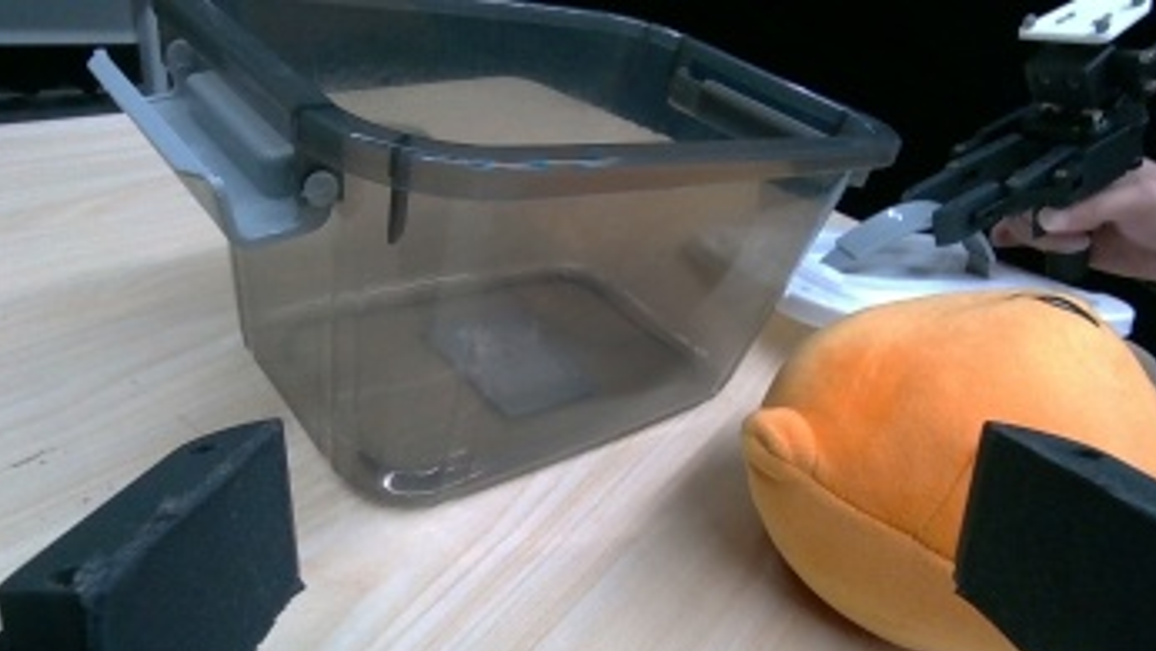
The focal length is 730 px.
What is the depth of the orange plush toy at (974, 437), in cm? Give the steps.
Actual size ≈ 11.8 cm
Edge pixels: (830, 600), (1087, 311)
Size in pixels = √((1087 − 830)² + (600 − 311)²) = 387 px
Depth = focal length × actual size ÷ size in pixels = 730 × 11.8 ÷ 387 = 22.3 cm
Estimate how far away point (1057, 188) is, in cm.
39.8
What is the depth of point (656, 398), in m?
0.297
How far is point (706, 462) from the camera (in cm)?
30.1
